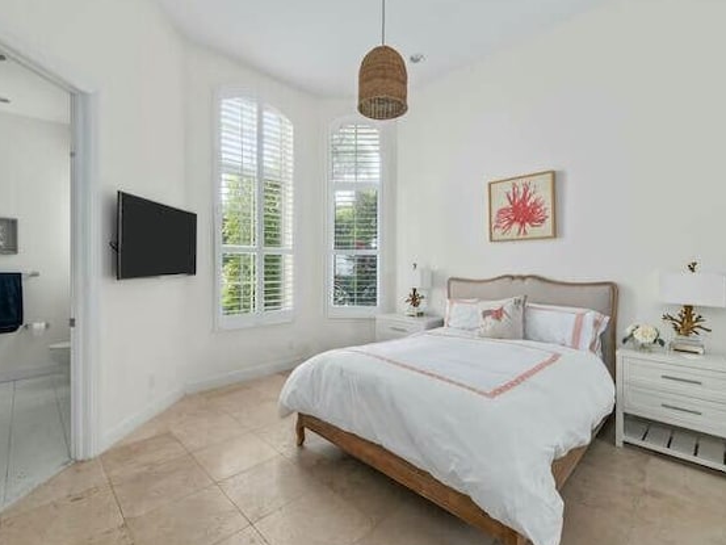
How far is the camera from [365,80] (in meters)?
2.12

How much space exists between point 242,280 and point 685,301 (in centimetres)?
378

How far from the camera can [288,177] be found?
4.32 m

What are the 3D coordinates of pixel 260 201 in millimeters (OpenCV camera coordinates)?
(-1150, -798, 4073)

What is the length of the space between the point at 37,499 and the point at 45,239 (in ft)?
11.4

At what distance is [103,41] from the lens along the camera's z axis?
2.46 metres

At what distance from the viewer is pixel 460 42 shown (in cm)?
345

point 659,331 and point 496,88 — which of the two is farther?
point 496,88

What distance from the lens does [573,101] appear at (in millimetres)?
3124

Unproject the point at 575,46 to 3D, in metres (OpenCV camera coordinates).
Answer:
(1.84, -1.95, 3.11)

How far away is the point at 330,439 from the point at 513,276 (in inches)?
89.9

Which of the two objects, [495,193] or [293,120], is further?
[293,120]

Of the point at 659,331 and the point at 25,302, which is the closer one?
the point at 659,331

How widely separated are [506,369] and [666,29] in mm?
2816

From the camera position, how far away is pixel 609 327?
290 centimetres

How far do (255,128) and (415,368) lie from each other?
3268 millimetres

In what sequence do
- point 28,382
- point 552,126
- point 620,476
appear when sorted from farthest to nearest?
1. point 28,382
2. point 552,126
3. point 620,476

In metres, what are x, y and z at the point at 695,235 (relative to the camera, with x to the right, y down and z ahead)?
(2.37, -0.26, 2.56)

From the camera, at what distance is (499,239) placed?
3597mm

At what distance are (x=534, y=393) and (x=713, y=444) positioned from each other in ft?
5.55

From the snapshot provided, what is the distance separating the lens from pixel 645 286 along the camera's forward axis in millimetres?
2770

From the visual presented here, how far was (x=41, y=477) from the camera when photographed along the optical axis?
2164 mm

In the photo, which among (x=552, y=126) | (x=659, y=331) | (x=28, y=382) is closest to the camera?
(x=659, y=331)
